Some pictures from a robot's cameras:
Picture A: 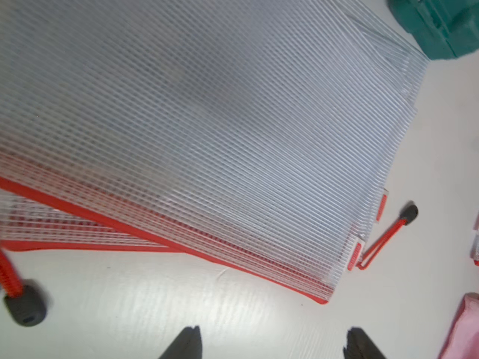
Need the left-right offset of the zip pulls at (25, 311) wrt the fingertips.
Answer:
left 5.3 in
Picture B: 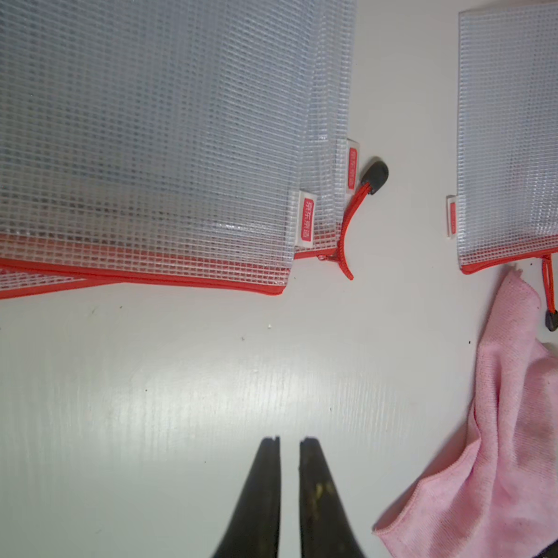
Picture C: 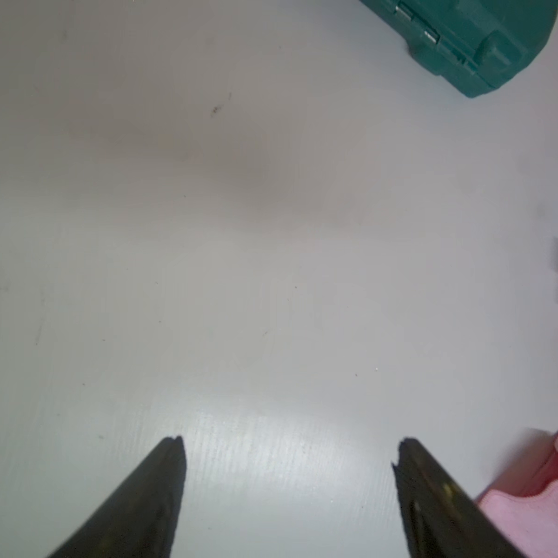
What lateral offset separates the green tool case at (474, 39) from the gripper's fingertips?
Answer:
right 4.8 in
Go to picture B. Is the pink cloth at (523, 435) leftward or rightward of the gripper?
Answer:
right
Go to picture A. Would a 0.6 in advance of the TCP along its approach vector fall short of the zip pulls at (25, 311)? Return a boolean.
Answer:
true
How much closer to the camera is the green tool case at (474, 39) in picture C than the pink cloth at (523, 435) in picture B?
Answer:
3.2 in
